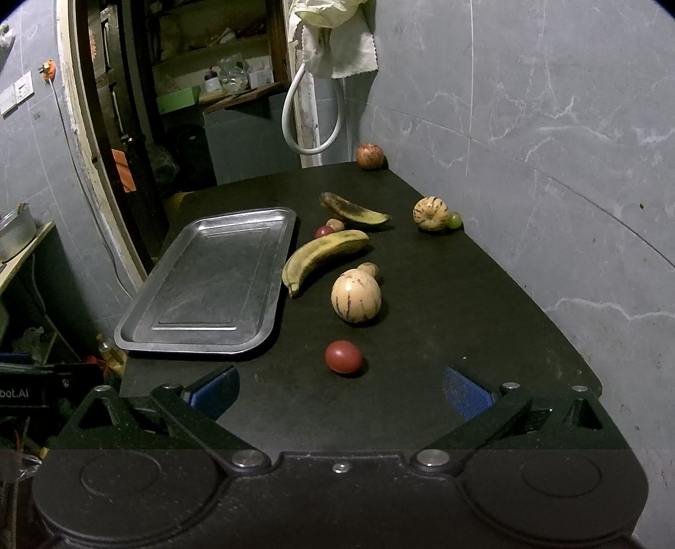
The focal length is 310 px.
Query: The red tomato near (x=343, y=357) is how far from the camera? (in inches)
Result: 9.9 in.
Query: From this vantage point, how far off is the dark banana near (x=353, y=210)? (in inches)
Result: 16.5 in.
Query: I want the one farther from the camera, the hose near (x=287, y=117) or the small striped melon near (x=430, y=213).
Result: The hose.
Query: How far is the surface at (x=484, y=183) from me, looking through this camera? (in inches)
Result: 14.1 in.
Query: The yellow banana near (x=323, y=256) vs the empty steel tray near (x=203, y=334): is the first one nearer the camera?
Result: No.
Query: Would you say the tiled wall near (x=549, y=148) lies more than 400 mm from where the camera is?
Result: No.
